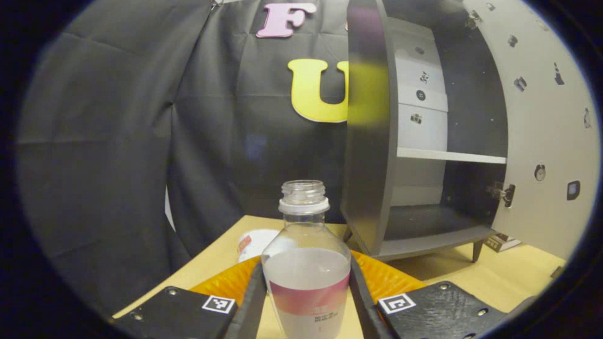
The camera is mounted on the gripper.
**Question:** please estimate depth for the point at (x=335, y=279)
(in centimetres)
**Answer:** ~10.3 cm

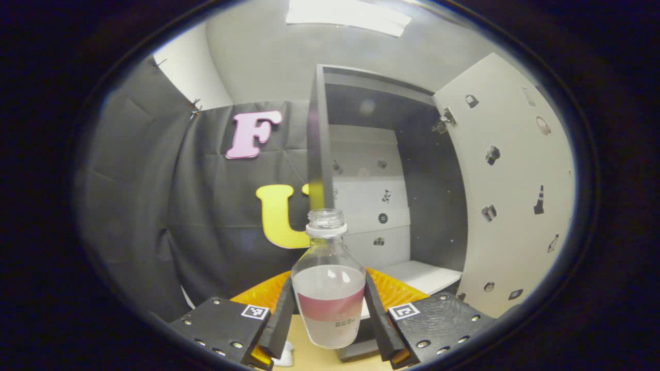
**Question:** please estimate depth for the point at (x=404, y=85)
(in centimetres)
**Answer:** ~35.9 cm

